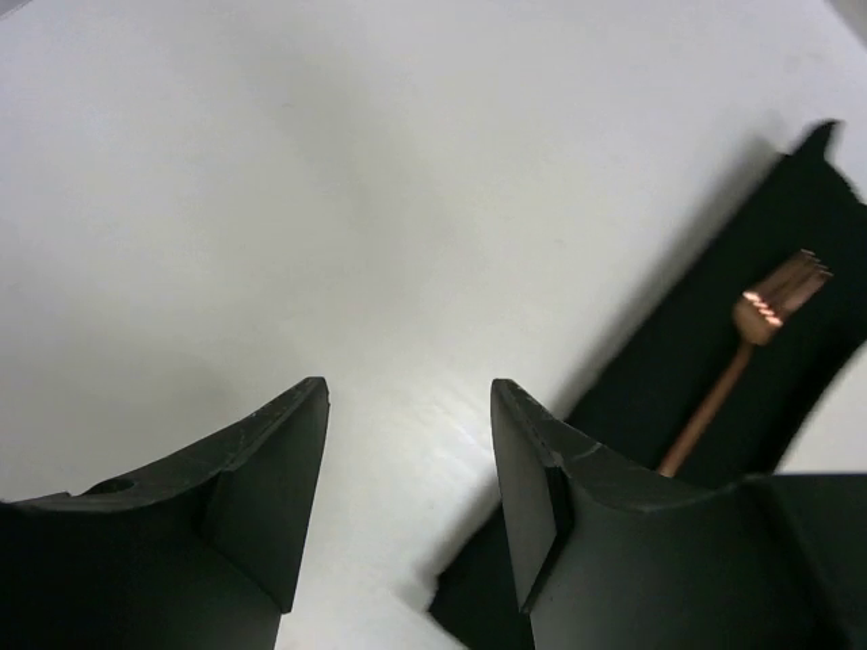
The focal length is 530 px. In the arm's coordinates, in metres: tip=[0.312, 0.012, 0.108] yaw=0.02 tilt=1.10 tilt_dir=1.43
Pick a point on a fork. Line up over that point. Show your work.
Fork: pixel (757, 318)
Going straight down, the gripper lands at: (360, 407)
Gap right in the image ≈ 0.215 m
Gap up in the image ≈ 0.048 m
Image right, in the arm's axes = (cos(yaw), sin(yaw)) = (cos(0.02), sin(0.02)) = (1.000, 0.020)
Image up, in the arm's axes = (-sin(yaw), cos(yaw)) = (-0.020, 1.000)
Move = gap right × image right + gap up × image up = 0.215 × (1.000, 0.020) + 0.048 × (-0.020, 1.000) = (0.214, 0.052) m
New position = tip + move = (0.312, 0.012) + (0.214, 0.052) = (0.526, 0.064) m
Length of the move = √(0.214² + 0.052²) = 0.220 m
Lined up before the move (within 0.02 m)? 0.220 ≥ 0.02, so no
